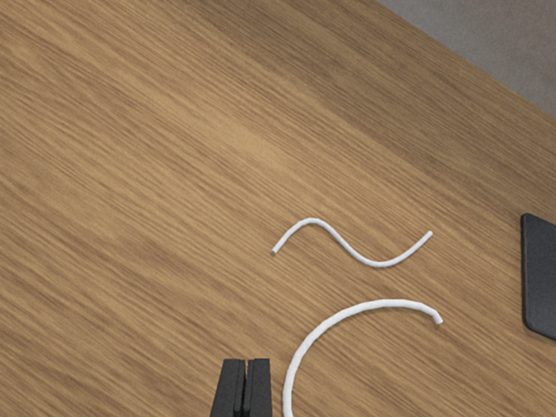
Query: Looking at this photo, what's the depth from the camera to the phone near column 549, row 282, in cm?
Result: 39.0 cm
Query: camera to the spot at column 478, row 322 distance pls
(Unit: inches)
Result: 14.0 in
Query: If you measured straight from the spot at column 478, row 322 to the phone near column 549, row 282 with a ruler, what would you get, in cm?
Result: 11.3 cm
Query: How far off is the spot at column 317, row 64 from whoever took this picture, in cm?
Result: 45.1 cm
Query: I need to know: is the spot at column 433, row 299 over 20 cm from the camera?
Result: Yep
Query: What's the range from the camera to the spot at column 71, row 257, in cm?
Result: 28.7 cm
